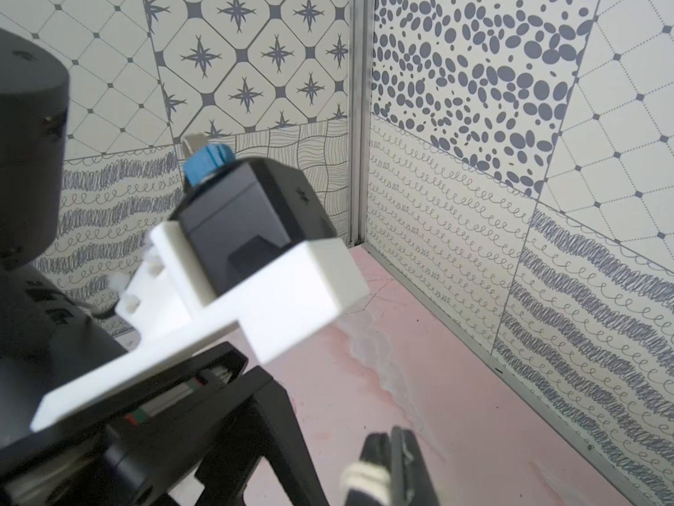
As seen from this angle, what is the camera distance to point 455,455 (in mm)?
488

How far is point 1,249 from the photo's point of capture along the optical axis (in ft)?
0.439

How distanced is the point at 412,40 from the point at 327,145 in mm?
252

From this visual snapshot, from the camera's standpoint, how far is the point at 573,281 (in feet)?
1.481

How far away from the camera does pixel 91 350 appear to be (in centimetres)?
14.8

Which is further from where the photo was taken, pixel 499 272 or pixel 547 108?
pixel 499 272

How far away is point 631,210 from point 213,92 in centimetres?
58.5

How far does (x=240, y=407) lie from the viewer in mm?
155

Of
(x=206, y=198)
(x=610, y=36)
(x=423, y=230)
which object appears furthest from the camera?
(x=423, y=230)

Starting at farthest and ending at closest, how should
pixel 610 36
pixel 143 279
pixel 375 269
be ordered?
pixel 375 269, pixel 610 36, pixel 143 279

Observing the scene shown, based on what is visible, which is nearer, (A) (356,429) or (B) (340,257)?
(B) (340,257)

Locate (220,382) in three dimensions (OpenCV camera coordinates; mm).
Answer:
(-44, 47, 158)

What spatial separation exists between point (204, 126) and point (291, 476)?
1.877ft

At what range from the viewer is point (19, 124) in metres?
0.118

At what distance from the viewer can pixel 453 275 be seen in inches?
25.75

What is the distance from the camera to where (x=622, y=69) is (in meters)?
0.338

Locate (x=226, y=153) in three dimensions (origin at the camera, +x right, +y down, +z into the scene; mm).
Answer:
(-33, -29, 121)

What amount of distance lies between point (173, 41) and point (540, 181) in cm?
52.5

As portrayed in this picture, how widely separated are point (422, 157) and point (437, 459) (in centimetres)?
42.8

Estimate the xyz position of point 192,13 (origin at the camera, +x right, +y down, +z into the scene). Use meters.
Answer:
(-0.195, -0.308, 0.542)

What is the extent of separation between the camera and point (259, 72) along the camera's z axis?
2.050ft

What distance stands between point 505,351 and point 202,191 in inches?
23.46
